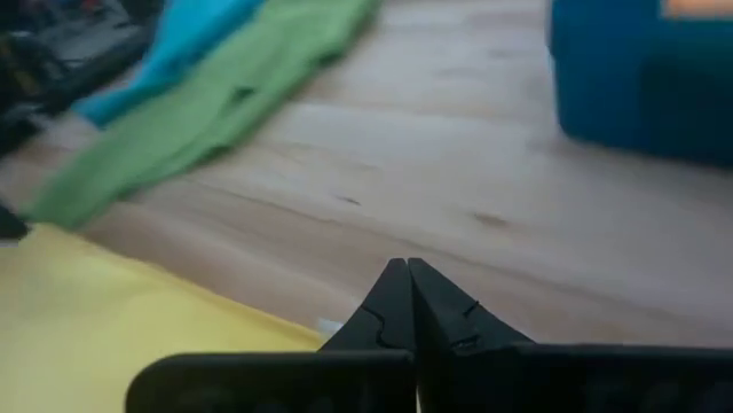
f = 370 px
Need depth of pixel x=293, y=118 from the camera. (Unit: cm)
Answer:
29.3
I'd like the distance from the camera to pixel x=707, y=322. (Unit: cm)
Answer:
12.3
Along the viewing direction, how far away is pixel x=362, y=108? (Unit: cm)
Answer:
27.7
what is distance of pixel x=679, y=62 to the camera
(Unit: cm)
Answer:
14.2
